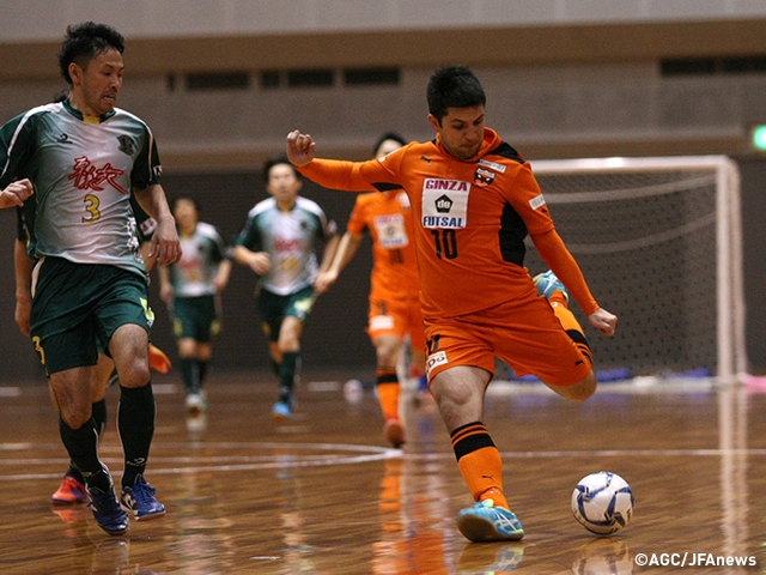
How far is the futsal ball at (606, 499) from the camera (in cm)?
851.6
